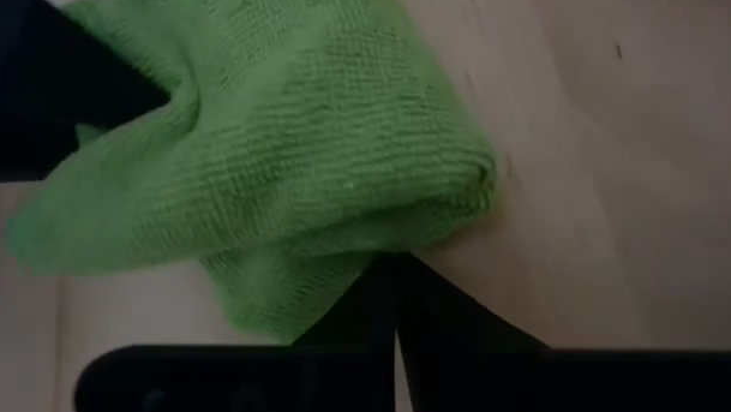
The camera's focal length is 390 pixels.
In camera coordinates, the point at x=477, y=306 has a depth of seven centimetres.
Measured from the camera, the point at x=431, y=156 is nine centimetres away.
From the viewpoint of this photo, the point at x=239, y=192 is nine centimetres away.
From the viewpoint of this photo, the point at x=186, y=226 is nine centimetres away.
